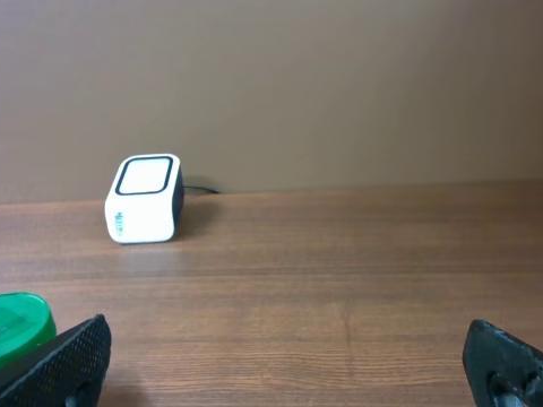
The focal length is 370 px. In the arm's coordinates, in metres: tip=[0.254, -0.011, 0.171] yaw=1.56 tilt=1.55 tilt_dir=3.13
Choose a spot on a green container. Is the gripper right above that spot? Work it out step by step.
Green container: pixel (0, 327)
Where the gripper would land: below the image
Offset right in the image ≈ -0.199 m
Offset up in the image ≈ 0.115 m
Image right, in the arm's axes = (cos(yaw), sin(yaw)) = (cos(1.56), sin(1.56)) = (0.011, 1.000)
Image up, in the arm's axes = (-sin(yaw), cos(yaw)) = (-1.000, 0.011)
Move = offset right * image right + offset up * image up = -0.199 * (0.011, 1.000) + 0.115 * (-1.000, 0.011) = (-0.117, -0.198) m
Target = tip + move = (0.254, -0.011) + (-0.117, -0.198) = (0.137, -0.209) m
Length of the move = sqrt((-0.117)^2 + (-0.198)^2) = 0.230 m
Lined up (within 0.02 m)? 0.230 >= 0.02, so no
